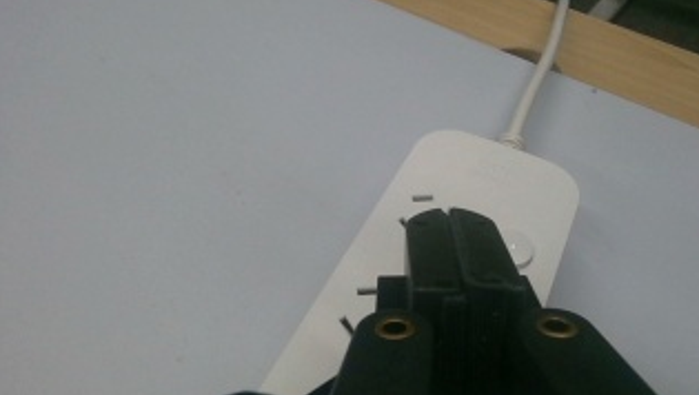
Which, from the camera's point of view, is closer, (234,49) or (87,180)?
(87,180)

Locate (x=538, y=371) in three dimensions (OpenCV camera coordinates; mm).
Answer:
(25, 23, 60)

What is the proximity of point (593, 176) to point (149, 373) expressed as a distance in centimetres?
20.1

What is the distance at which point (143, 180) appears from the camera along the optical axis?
0.228m

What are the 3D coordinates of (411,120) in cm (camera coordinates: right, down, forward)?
(3.2, -3.8, 24.3)

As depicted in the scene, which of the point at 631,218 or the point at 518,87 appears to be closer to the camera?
the point at 631,218

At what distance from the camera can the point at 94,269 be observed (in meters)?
0.201

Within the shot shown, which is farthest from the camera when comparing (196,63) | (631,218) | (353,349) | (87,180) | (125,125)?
(196,63)

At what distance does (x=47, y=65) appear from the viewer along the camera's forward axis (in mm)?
284

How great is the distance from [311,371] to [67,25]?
0.276 metres

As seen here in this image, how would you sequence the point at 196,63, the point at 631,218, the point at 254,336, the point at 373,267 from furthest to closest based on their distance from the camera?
the point at 196,63
the point at 631,218
the point at 254,336
the point at 373,267

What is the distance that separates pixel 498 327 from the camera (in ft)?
0.240

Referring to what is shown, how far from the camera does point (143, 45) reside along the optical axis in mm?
292

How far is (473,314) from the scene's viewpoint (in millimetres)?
73

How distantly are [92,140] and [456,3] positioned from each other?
23.7cm

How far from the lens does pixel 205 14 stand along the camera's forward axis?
1.010ft

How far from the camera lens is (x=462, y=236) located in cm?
9.0

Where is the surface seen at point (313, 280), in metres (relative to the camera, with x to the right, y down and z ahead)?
(-0.014, 0.033, 0.192)

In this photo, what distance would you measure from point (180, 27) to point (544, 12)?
0.773 ft

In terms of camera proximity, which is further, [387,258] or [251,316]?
[251,316]

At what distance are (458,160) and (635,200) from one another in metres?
0.090

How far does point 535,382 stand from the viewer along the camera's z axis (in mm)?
61

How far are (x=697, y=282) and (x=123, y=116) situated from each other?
0.903 feet
